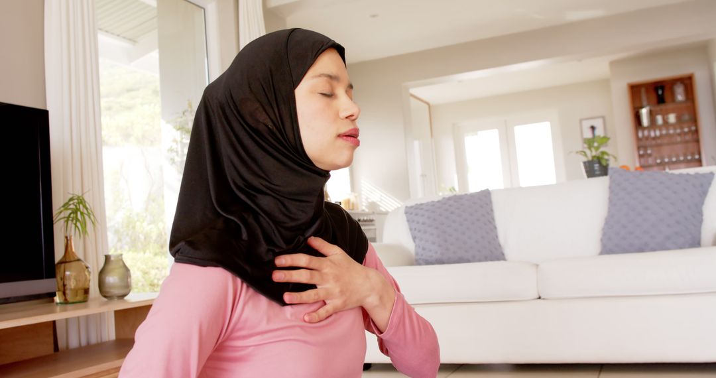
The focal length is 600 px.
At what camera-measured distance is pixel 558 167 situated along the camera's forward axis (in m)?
10.7

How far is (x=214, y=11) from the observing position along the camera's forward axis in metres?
4.95

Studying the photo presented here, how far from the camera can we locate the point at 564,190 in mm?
3564

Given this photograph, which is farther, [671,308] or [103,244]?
[103,244]

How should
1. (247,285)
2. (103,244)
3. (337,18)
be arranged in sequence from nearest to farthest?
1. (247,285)
2. (103,244)
3. (337,18)

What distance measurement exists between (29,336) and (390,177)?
5.69m

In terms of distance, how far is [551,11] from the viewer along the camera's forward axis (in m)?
6.73

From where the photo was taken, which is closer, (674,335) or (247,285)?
(247,285)

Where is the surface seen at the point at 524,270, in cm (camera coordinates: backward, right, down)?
(-293, 81, 40)

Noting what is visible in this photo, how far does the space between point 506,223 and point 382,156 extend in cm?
441

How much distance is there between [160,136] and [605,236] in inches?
120

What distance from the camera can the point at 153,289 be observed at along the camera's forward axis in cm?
423

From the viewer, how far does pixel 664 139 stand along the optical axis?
28.6ft

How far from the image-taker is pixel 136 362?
0.62 meters

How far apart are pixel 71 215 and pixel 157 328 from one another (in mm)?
2371

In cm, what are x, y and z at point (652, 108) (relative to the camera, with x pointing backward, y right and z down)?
(-884, 431, -118)

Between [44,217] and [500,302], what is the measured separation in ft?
6.84

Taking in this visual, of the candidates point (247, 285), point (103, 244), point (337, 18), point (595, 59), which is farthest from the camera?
point (595, 59)

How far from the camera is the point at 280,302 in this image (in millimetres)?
748

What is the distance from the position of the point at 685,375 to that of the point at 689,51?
24.2 ft

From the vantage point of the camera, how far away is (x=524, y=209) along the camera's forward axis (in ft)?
11.8

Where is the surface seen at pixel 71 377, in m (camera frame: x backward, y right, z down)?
(-2.02, -0.96, 0.63)

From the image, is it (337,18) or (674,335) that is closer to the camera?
(674,335)
